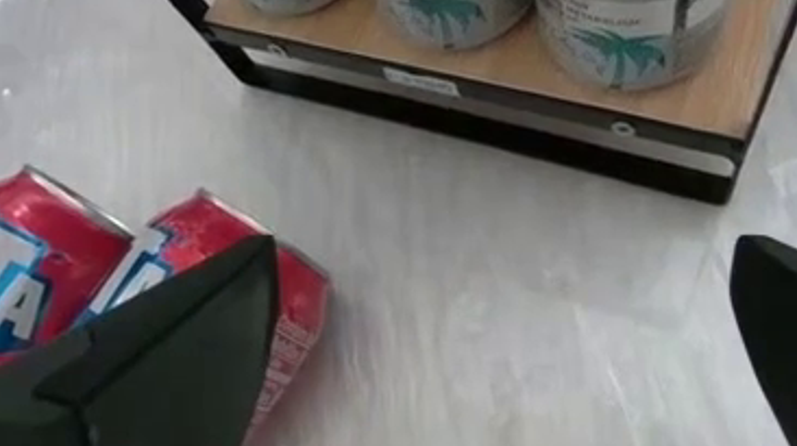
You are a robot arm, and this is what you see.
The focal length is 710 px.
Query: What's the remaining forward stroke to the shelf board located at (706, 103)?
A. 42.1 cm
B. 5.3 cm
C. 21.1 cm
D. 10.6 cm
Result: D.
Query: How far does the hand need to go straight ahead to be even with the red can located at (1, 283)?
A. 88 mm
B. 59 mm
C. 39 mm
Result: A.
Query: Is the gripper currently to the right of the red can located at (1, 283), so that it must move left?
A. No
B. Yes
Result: B.
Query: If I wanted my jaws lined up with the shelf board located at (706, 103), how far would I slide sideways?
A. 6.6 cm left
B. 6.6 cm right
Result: B.
